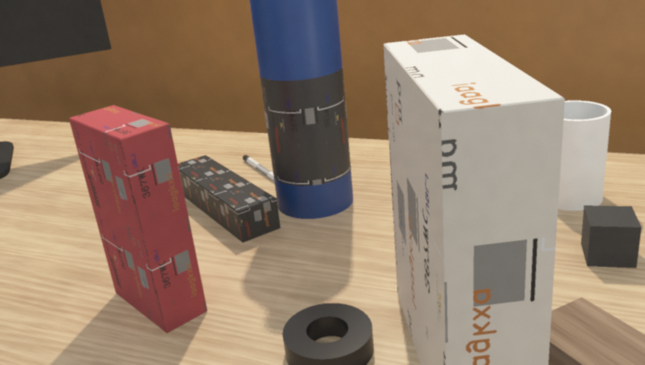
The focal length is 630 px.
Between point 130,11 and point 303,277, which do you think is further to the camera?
point 130,11

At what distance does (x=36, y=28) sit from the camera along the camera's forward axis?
2.984 ft

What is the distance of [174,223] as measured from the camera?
1.630 feet

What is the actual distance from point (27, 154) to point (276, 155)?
0.51 meters

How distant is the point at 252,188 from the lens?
68.3 centimetres

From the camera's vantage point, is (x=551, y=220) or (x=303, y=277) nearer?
(x=551, y=220)

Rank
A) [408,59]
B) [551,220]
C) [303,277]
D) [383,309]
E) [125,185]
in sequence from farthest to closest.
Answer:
[303,277], [383,309], [125,185], [408,59], [551,220]

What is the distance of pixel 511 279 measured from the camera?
0.34 m

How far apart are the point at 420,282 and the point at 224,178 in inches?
14.20

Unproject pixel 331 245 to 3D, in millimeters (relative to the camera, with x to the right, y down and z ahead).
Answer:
(9, 63, 626)

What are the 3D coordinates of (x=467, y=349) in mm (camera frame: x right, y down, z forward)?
(82, 94, 355)

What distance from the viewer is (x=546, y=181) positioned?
0.32 m

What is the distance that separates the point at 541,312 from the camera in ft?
1.14

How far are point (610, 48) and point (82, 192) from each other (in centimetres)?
72.8

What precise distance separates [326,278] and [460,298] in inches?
9.56

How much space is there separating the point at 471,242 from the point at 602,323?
170mm

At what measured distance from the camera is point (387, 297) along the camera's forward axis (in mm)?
535

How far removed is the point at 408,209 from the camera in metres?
0.42

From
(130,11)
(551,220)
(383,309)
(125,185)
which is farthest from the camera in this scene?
(130,11)

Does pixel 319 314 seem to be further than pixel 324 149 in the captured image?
No

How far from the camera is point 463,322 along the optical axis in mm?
347

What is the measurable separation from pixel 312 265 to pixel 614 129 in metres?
0.54

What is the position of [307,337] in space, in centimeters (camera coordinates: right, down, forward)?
(-1.1, 11.5, 46.6)
